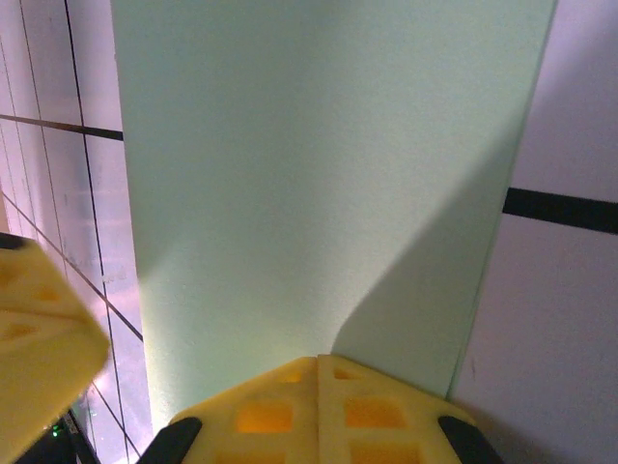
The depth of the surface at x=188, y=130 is 12 cm.
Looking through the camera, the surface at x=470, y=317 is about 6 cm away.
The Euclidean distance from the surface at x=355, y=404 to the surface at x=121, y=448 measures 28 cm.
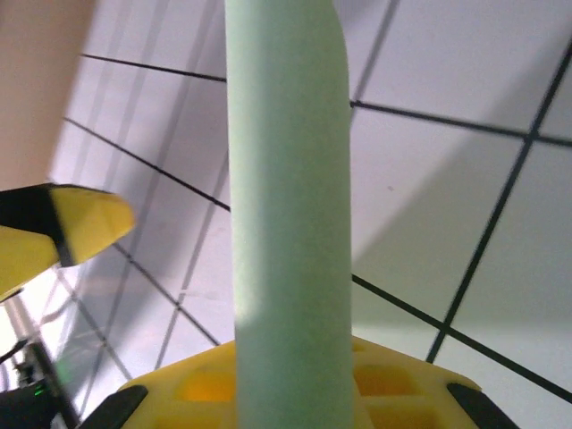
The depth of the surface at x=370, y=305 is 20 cm.
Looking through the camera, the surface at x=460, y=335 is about 17 cm away.
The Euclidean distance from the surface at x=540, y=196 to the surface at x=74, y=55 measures 66 cm.
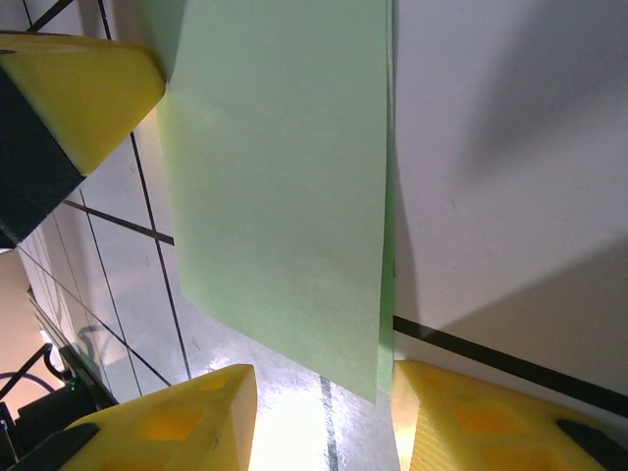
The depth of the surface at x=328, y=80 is 8 cm.
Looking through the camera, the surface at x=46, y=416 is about 39 cm away.
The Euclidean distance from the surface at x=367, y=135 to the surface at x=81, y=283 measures 32 cm.
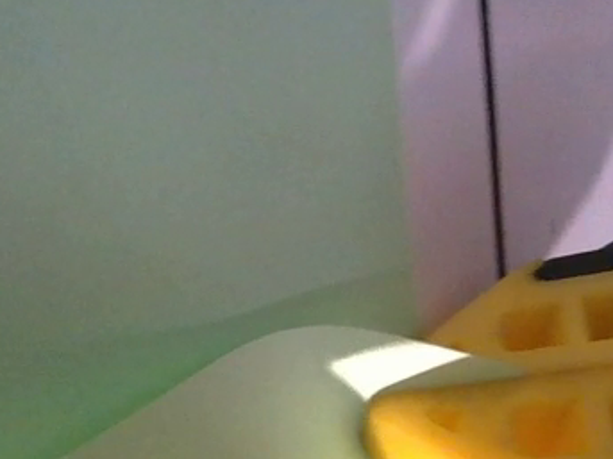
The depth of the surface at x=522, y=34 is 16 cm.
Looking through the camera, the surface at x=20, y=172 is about 8 cm away.
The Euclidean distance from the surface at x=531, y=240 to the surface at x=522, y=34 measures 4 cm.
